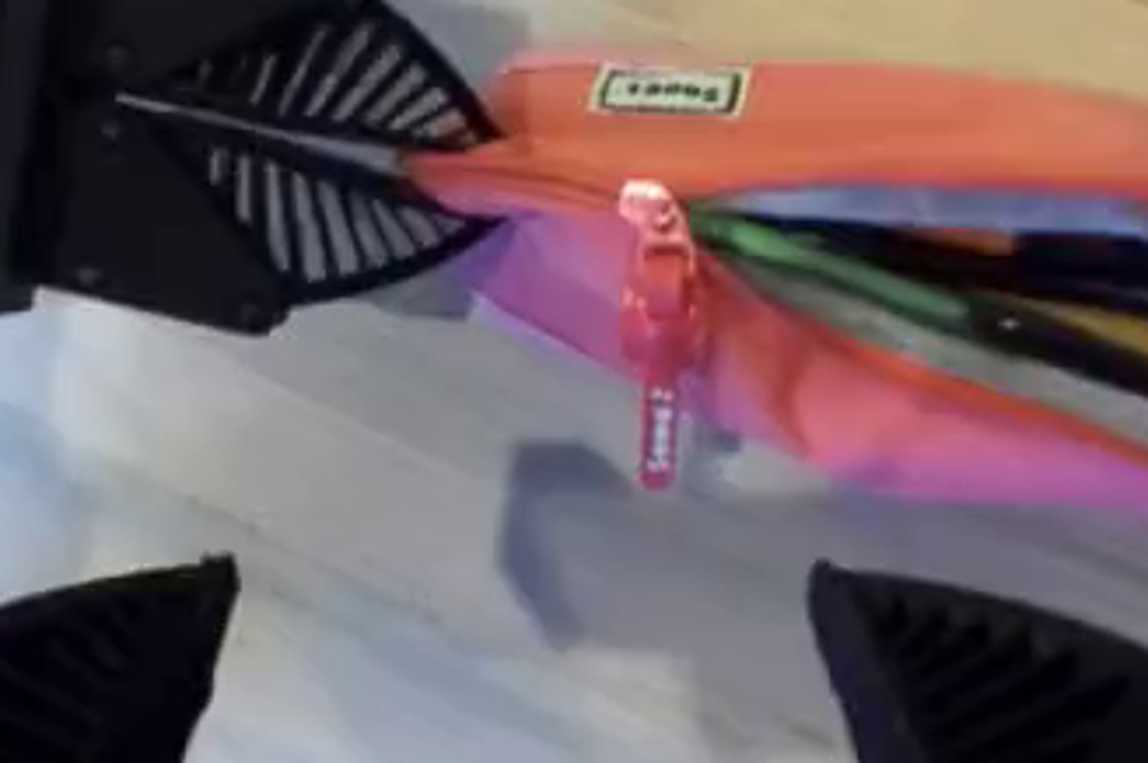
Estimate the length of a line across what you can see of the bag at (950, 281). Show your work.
True size ≈ 9.8 cm
Edges: (937, 499), (963, 76)
Size in pixels = √((963 − 937)² + (499 − 76)²) = 424 px
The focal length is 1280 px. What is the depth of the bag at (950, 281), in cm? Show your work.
Distance = focal length × true size / size in pixels = 1280 × 9.8 / 424 = 29.6 cm
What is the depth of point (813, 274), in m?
0.288
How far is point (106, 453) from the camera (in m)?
0.417
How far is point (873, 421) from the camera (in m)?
0.281
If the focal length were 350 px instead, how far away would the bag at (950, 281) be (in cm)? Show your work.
Distance = focal length × true size / size in pixels = 350 × 9.8 / 424 = 8.1 cm
